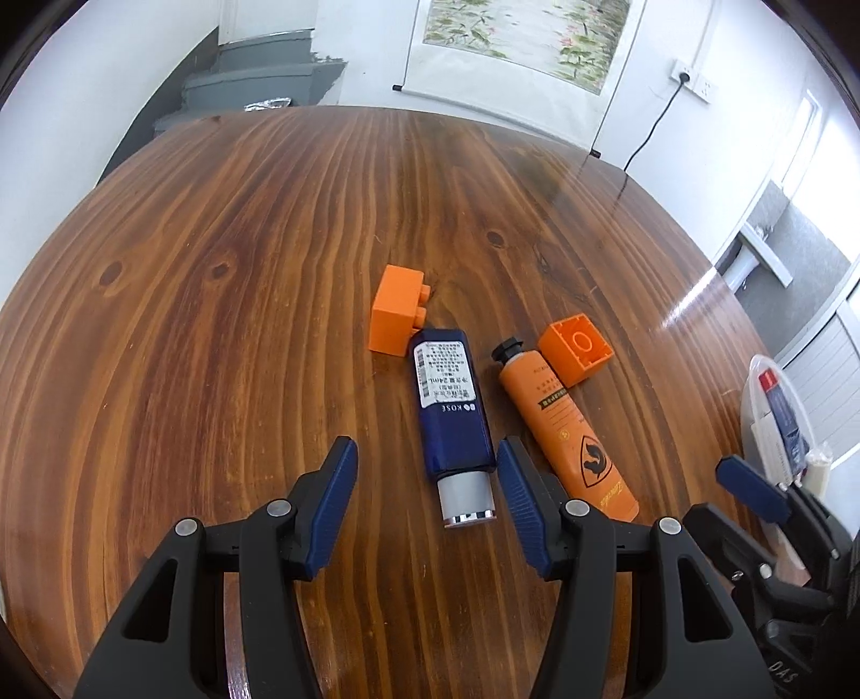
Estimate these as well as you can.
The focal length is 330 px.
Were the wrist camera rolled upside down about its lens axis, would the orange brick at (396, 309) show up to the left or right of the orange tube? Answer: Right.
If this photo were printed on thin paper and held up to a light, would the orange tube look to the right or left of the orange brick at (396, 309) when seen from the front? Answer: Right.
